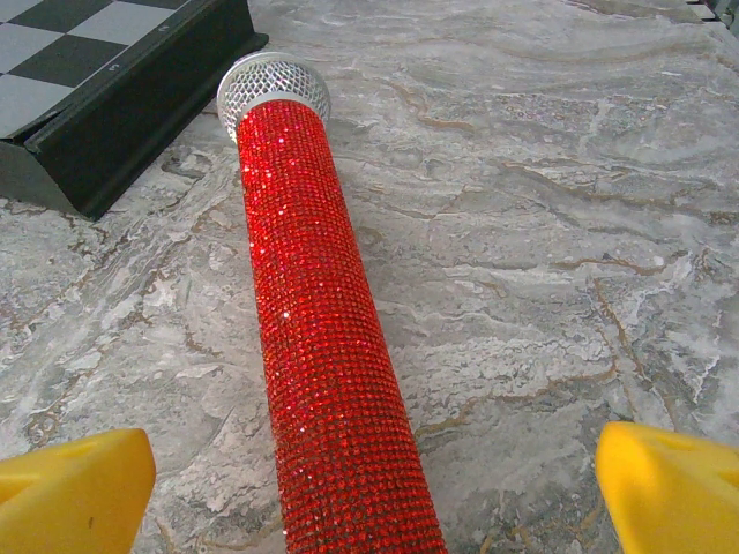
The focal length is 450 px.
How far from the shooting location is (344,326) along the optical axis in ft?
0.42

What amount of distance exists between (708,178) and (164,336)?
25.7cm

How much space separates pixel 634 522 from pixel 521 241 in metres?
0.13

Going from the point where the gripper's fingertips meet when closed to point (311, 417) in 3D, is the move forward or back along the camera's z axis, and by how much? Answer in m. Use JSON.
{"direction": "forward", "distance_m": 0.021}

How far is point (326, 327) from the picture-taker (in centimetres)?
12.7

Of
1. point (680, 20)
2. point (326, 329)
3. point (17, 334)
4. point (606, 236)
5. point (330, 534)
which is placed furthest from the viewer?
point (680, 20)

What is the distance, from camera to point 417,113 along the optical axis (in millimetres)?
250

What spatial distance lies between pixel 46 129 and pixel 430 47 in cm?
22.3

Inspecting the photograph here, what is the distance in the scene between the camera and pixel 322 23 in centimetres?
31.6

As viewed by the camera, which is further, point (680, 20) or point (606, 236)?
point (680, 20)

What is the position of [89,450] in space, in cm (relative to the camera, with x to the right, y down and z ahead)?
(-5.0, 3.1, 8.0)

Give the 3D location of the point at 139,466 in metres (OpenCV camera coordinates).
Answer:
(-0.046, 0.038, 0.089)

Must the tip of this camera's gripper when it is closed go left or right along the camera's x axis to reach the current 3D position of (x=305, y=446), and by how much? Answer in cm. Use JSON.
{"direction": "left", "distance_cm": 1.7}

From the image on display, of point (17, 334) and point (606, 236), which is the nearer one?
point (17, 334)

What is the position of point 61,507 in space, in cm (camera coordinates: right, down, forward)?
(-4.8, 3.5, 6.9)

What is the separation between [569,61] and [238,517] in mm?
304

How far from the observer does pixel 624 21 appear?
0.31 meters

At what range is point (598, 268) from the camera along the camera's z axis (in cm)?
18.5

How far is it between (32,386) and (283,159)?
12.1 centimetres

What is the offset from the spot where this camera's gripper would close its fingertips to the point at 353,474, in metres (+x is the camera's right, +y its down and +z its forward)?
(-0.005, 0.011, 0.012)

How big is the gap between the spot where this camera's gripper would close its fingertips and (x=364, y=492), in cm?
1.8

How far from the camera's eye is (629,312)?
0.17 metres

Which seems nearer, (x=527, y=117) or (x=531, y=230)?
(x=531, y=230)

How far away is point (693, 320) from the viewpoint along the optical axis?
0.17 m

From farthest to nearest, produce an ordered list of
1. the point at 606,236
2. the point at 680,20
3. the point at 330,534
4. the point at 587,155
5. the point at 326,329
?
the point at 680,20 > the point at 587,155 > the point at 606,236 > the point at 326,329 > the point at 330,534

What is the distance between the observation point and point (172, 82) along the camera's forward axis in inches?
9.21

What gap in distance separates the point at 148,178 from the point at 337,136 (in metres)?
0.10
